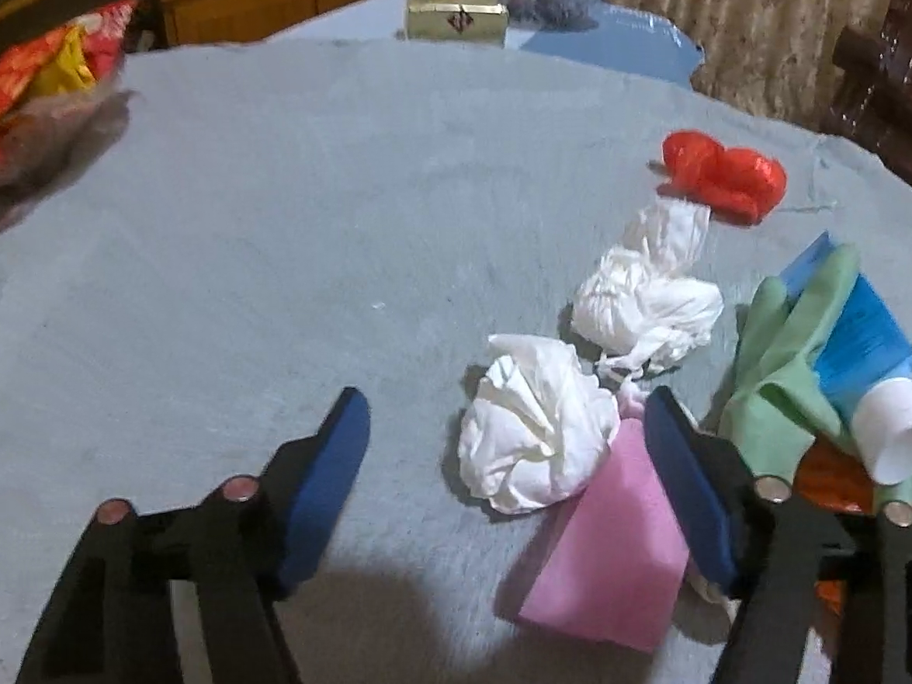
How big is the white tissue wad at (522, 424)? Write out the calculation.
Actual span ≈ 4.5 cm
Opposite edges: (468, 406), (608, 453)
Span in pixels = √((608 - 468)² + (453 - 406)²) = 148 px
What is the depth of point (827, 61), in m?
1.555
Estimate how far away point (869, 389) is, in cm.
11.9
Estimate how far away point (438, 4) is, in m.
0.476
